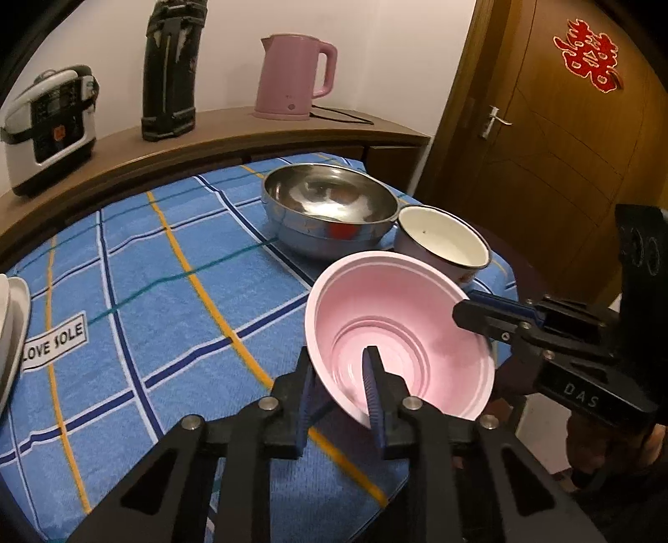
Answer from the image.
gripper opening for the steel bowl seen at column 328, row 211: 11cm
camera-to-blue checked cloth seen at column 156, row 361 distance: 14cm
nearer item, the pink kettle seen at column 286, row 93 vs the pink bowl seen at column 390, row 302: the pink bowl
